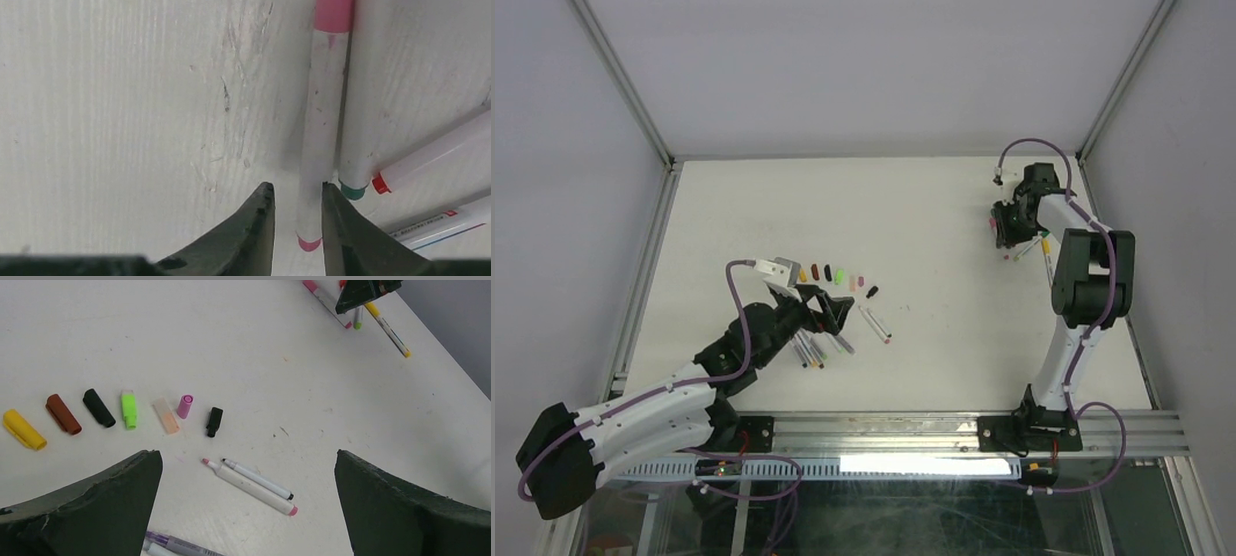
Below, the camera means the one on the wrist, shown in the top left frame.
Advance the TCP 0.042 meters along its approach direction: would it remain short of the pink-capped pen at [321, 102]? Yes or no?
no

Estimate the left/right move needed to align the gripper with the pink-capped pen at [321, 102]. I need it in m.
0.008 meters right to line up with the pink-capped pen at [321, 102].

